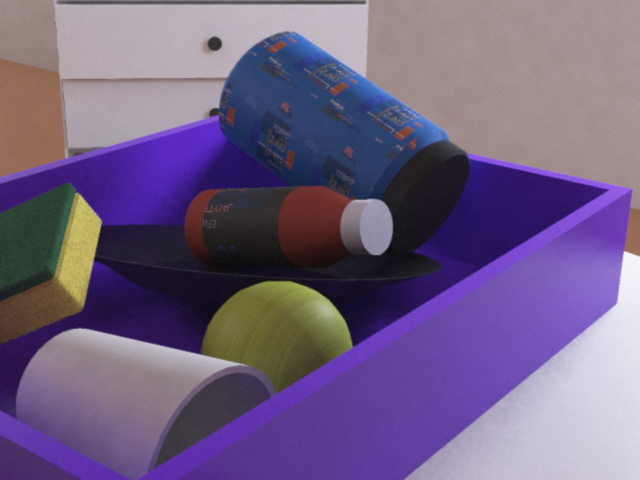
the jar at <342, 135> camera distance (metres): 0.608
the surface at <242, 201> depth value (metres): 0.601
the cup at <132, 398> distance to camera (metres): 0.394
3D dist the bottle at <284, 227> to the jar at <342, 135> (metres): 0.072
